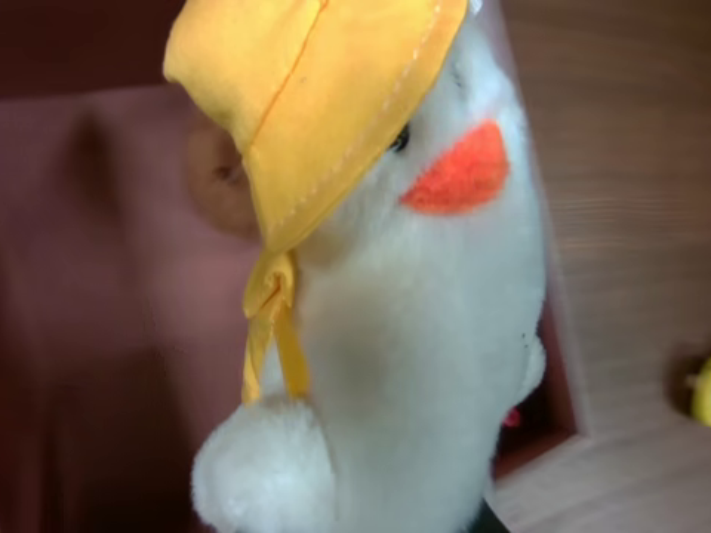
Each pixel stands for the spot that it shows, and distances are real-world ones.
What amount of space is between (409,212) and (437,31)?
0.94 inches

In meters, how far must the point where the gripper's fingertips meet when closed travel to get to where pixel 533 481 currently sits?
0.233

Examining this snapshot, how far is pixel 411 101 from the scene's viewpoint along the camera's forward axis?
6.4 centimetres

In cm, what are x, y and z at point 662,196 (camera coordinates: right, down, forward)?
(21.5, -4.9, 32.4)

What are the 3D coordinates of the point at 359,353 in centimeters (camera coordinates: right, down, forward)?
(0.1, 1.2, 6.7)

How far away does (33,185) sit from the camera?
20.3cm

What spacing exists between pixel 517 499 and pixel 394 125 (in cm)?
27.9

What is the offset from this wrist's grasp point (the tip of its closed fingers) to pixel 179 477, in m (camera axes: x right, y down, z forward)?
(-0.082, 0.060, 0.122)

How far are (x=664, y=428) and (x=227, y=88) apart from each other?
1.196 feet

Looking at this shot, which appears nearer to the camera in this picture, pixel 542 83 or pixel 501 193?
pixel 501 193

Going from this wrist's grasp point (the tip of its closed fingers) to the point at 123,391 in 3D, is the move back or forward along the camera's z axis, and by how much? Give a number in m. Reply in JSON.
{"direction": "forward", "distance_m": 0.116}

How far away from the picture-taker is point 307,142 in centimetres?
6.9

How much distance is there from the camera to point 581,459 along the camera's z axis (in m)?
0.293

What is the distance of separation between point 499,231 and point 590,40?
309mm

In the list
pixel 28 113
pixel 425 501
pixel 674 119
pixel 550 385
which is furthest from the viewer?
pixel 674 119

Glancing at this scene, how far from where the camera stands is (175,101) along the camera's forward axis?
0.222m

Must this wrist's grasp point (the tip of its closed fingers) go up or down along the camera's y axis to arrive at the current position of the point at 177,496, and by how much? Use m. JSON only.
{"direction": "down", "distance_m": 0.069}

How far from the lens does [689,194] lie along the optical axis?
1.091 ft

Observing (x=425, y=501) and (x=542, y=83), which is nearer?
(x=425, y=501)

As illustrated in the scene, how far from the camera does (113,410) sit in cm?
21.0

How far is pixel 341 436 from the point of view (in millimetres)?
66

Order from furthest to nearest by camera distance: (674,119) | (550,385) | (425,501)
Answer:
(674,119)
(550,385)
(425,501)

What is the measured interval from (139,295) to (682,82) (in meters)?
0.381

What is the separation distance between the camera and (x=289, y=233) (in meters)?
0.072

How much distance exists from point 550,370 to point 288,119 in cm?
26.6

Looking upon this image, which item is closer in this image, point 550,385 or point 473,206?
point 473,206

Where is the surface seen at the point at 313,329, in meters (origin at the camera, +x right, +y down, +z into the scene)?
(-0.006, 0.009, 0.071)
